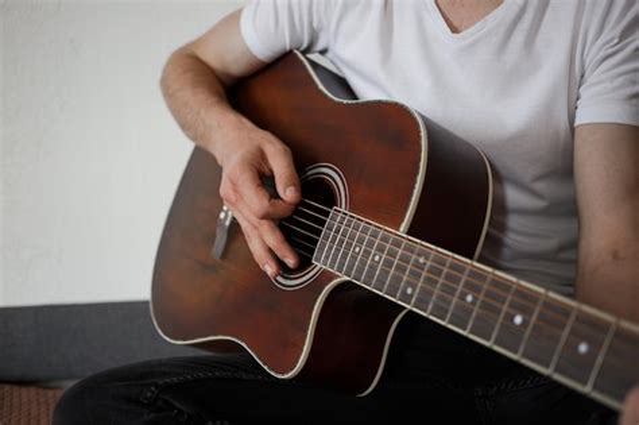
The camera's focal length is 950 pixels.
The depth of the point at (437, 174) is 95.2 cm.
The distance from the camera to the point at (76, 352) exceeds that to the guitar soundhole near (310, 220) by 44.2 cm.
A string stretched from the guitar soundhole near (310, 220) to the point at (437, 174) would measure 15.0 cm.
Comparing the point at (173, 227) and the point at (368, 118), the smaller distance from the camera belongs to the point at (368, 118).
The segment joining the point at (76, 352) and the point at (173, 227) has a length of 35.3 cm.
